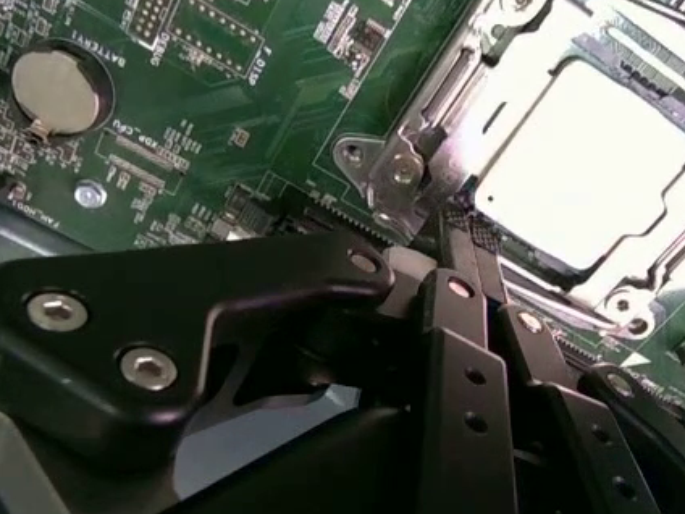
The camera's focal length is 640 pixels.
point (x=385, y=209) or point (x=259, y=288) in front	point (x=259, y=288)
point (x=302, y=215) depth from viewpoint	16 cm
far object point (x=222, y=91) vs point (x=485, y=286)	point (x=222, y=91)
